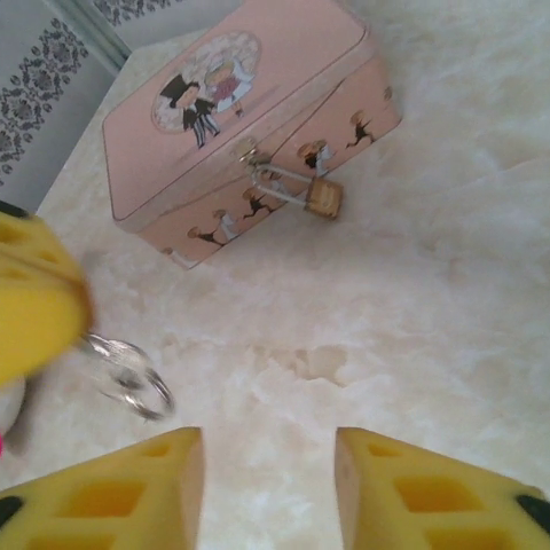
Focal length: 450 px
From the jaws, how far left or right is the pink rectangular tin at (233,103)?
Left 2.6 centimetres

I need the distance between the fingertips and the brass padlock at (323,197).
28.3 centimetres

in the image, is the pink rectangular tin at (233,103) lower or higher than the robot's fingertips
Higher

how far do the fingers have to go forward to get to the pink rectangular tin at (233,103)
31.3 centimetres

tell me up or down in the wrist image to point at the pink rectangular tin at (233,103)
Up

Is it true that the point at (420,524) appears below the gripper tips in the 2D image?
Yes

